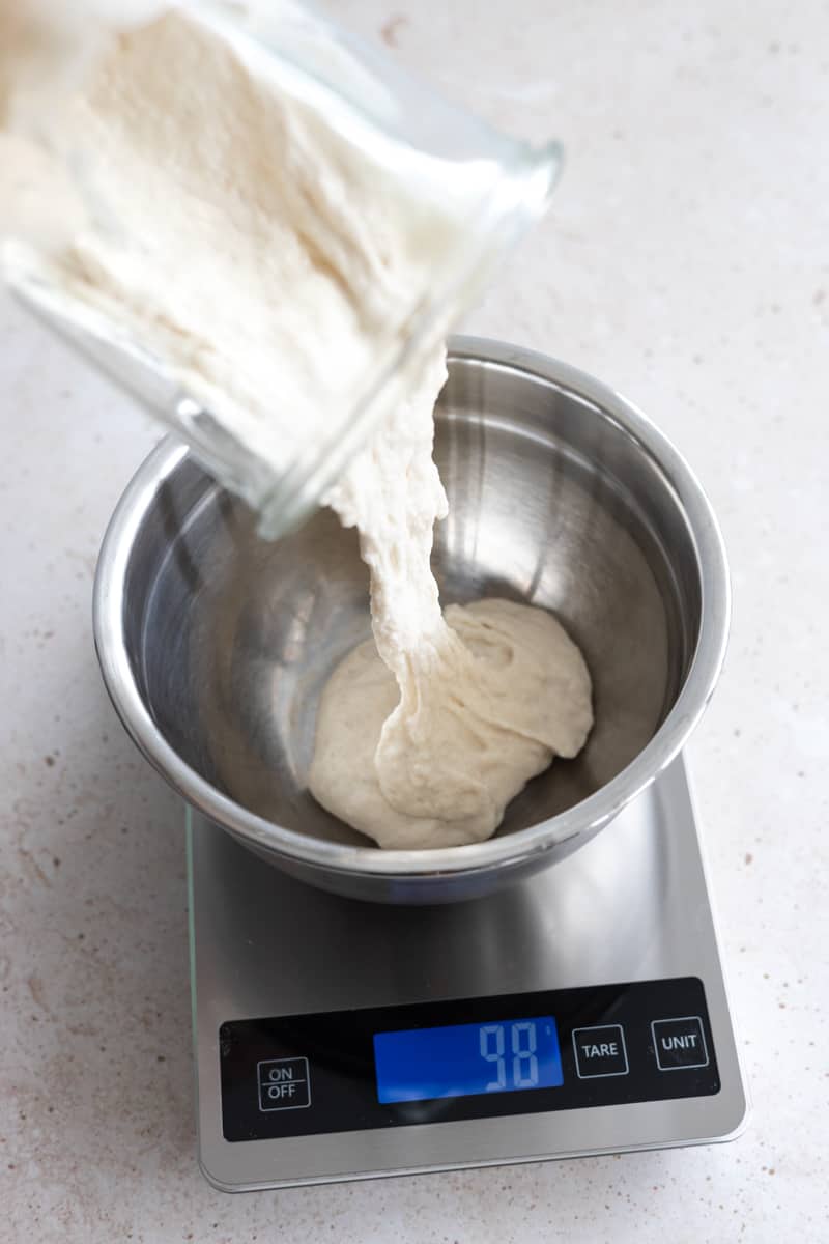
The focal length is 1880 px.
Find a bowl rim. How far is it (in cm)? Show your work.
Location: (456, 853)
Opposite edges: (118, 714), (730, 599)
Apparent size = √((730 − 118)² + (714 − 599)²) = 623 px
Real size ≈ 18.2 cm
Depth = focal length × real size ÷ apparent size = 1880 × 18.2 ÷ 623 = 54.9 cm
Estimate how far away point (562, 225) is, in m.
0.783
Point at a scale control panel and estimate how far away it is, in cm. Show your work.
Location: (465, 1058)
Opposite edges: (223, 1081), (711, 1037)
Apparent size = √((711 − 223)² + (1081 − 1037)²) = 490 px
Real size ≈ 15.8 cm
Depth = focal length × real size ÷ apparent size = 1880 × 15.8 ÷ 490 = 60.6 cm
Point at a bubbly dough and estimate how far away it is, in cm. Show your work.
Location: (435, 668)
Opposite edges: (424, 369), (457, 844)
Apparent size = √((457 − 424)² + (844 − 369)²) = 476 px
Real size ≈ 16.1 cm
Depth = focal length × real size ÷ apparent size = 1880 × 16.1 ÷ 476 = 63.6 cm
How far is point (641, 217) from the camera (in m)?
0.784
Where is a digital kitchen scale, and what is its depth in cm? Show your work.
Location: (460, 1013)
Opposite edges: (195, 1043), (721, 983)
Apparent size = √((721 − 195)² + (1043 − 983)²) = 529 px
Real size ≈ 17.3 cm
Depth = focal length × real size ÷ apparent size = 1880 × 17.3 ÷ 529 = 61.5 cm
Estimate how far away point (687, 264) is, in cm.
77.4
